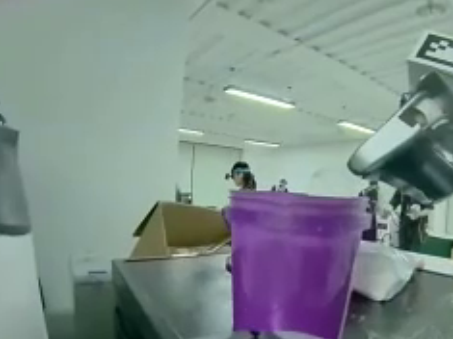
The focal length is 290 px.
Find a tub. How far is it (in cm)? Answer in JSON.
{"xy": [293, 260], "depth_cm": 27.3}
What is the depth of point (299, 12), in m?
2.380
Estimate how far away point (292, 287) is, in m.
0.276
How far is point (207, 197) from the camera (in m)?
5.181
